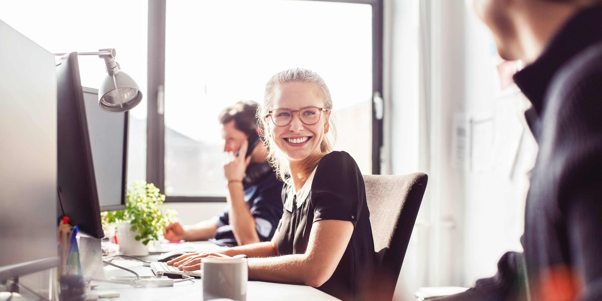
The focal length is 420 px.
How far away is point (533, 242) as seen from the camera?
0.45 m

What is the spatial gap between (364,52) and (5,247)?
2.51m

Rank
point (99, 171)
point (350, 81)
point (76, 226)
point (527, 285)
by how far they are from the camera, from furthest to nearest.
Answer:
1. point (350, 81)
2. point (99, 171)
3. point (76, 226)
4. point (527, 285)

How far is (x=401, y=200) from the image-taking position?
105 cm

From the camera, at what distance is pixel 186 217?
2.52 m

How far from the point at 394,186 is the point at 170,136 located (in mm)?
1798

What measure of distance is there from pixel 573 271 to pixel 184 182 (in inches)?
94.6

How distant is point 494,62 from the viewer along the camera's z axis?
6.59 feet

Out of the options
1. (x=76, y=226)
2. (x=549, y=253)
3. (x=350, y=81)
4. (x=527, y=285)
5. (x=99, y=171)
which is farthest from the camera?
(x=350, y=81)

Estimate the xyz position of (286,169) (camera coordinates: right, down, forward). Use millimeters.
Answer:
(-49, 63, 1386)

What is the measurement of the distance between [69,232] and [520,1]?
31.5 inches

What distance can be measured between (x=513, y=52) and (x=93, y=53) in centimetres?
94

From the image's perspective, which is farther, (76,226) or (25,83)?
(76,226)

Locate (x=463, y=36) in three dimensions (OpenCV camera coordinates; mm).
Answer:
(874, -613, 2287)

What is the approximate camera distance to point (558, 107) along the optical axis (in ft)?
1.28

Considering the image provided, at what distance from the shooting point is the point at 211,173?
2623mm

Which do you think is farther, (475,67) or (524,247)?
(475,67)

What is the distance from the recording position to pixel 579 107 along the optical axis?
0.38 meters

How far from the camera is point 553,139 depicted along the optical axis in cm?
39

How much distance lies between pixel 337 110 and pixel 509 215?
1150mm

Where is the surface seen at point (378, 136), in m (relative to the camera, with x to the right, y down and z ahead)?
(0.50, -0.09, 2.78)

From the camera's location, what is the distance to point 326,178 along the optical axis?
3.35 feet
